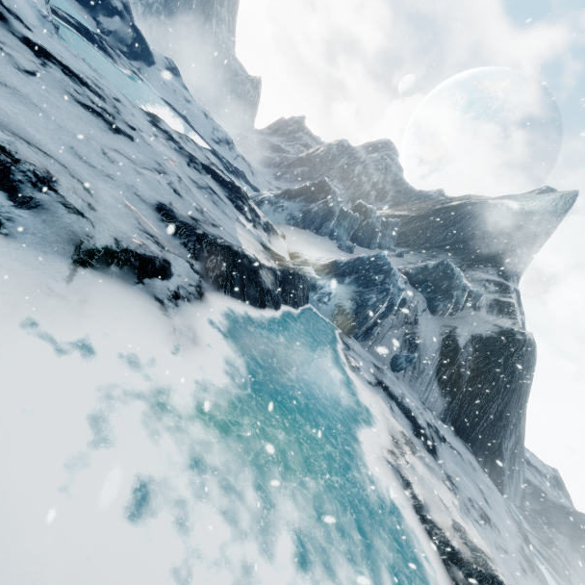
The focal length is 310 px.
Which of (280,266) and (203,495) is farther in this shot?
(280,266)

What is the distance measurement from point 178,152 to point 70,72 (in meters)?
6.93

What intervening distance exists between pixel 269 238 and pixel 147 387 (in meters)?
19.6

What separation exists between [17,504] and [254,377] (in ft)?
18.7

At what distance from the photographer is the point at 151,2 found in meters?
70.4

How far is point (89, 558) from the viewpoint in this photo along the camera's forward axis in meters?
3.25

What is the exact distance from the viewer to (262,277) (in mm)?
13294

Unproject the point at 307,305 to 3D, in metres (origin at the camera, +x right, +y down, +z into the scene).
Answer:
(0.91, 0.81, 19.03)

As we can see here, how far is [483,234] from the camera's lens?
144 ft

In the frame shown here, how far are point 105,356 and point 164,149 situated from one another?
626 inches

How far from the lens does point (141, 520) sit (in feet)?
12.8

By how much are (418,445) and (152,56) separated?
2251 inches

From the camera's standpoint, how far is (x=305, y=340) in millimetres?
14769

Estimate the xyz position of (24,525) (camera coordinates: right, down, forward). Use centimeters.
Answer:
(-274, 238, 305)

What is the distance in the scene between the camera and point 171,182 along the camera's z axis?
45.0 ft

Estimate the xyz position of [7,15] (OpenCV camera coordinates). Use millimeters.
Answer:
(-11058, -10713, 11894)

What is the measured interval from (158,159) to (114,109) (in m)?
2.78

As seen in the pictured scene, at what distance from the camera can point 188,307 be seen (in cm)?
801

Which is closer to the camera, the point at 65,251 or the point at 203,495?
the point at 203,495

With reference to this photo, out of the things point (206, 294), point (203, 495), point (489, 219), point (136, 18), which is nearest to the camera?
point (203, 495)

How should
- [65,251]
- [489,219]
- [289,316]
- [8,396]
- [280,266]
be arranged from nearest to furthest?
[8,396]
[65,251]
[289,316]
[280,266]
[489,219]

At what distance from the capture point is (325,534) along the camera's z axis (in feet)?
20.7
